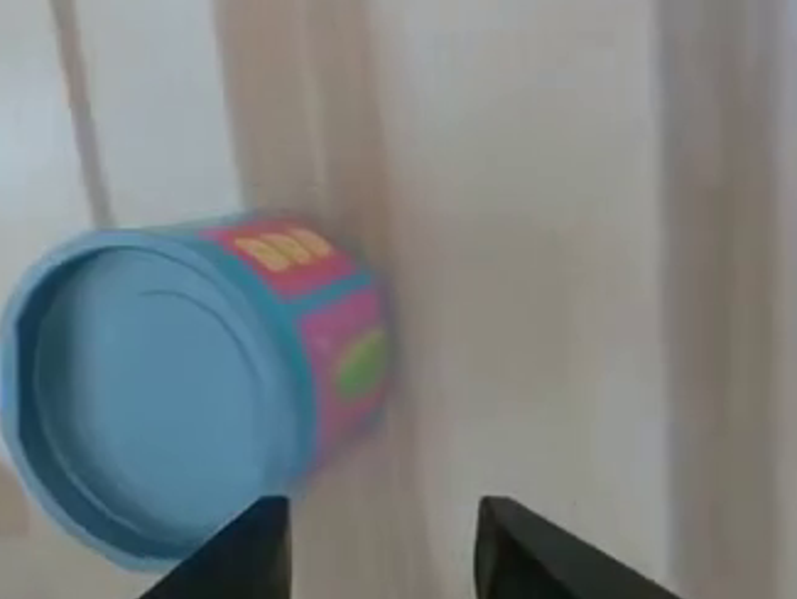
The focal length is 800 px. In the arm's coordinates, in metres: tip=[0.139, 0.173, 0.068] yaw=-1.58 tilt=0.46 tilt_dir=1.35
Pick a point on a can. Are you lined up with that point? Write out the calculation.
Can: pixel (194, 332)
Spot straight below the gripper: (514, 401)
Gap right in the picture ≈ -0.044 m
Gap up in the picture ≈ 0.022 m
Picture right, in the arm's axes = (cos(yaw), sin(yaw)) = (cos(-1.58), sin(-1.58)) = (-0.009, -1.000)
Picture up, in the arm's axes = (-sin(yaw), cos(yaw)) = (1.000, -0.009)
Move = gap right · picture right + gap up · picture up = -0.044 · (-0.009, -1.000) + 0.022 · (1.000, -0.009) = (0.022, 0.044) m
Goal = tip + move = (0.139, 0.173) + (0.022, 0.044) = (0.161, 0.217) m
Length of the move = √(0.022² + 0.044²) = 0.049 m
Lined up (within 0.02 m)? 0.049 ≥ 0.02, so no
